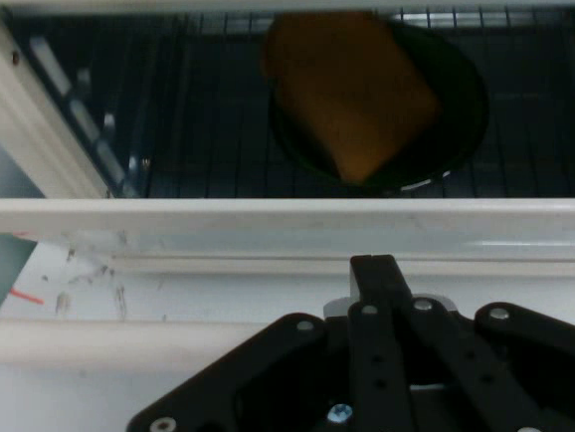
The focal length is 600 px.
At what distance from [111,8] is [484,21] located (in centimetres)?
46.8

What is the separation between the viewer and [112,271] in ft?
1.69

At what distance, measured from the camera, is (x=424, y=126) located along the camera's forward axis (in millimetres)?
460

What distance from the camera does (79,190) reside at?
37.3 cm

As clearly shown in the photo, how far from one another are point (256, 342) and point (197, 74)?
49.5cm

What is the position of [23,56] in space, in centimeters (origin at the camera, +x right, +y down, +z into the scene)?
(-12.6, -7.6, 28.9)

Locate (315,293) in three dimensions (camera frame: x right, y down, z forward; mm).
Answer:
(23, 63, 492)

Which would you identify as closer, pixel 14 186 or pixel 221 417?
pixel 221 417

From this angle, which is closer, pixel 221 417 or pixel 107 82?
pixel 221 417

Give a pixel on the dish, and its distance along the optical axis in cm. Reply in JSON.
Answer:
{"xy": [463, 109], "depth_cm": 45.2}

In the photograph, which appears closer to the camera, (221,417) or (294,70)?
(221,417)

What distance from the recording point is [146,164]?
0.48 meters

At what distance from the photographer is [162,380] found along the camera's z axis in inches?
18.53

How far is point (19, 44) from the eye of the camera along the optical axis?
28.5cm

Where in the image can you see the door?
[284, 219]

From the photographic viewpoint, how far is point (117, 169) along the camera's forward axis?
418 mm

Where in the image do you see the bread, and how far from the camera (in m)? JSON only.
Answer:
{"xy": [354, 91], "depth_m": 0.452}

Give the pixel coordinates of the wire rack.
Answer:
(195,130)

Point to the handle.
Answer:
[104, 340]

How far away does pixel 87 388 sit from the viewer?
1.549ft

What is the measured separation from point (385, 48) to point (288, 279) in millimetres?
199

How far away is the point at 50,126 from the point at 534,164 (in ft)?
1.28
